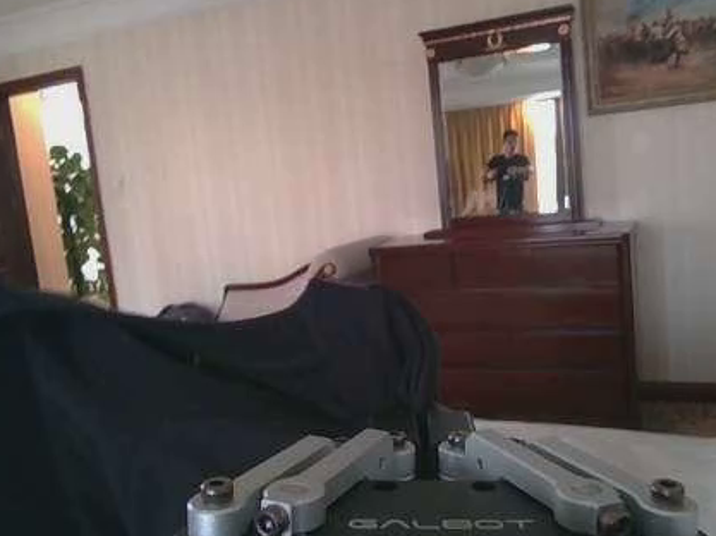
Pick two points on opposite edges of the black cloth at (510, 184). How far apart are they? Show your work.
True size ≈ 27.1 cm
Edges: (508, 157), (512, 212)
Size in the image = √((512 − 508)² + (212 − 157)²) = 55 px
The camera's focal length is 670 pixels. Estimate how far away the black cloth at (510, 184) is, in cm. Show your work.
Distance from the camera = focal length × true size / size in the image = 670 × 27.1 / 55 = 330.1 cm
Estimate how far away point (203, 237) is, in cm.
414.8
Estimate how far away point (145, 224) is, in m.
4.31
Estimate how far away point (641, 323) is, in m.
3.23
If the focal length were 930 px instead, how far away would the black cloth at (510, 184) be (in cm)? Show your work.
Distance from the camera = focal length × true size / size in the image = 930 × 27.1 / 55 = 458.2 cm
